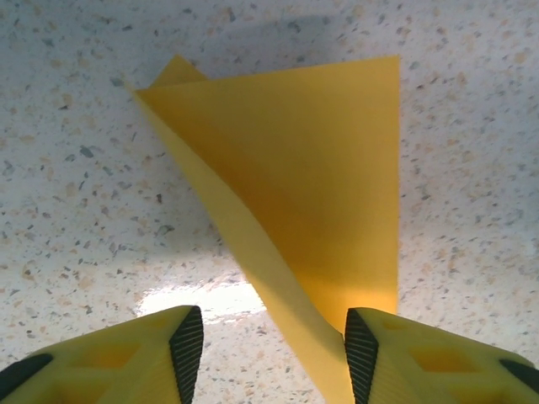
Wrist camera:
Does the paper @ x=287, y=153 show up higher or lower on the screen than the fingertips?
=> higher
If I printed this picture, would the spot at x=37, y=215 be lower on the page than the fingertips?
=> no
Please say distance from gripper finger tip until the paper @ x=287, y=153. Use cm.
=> 5.9
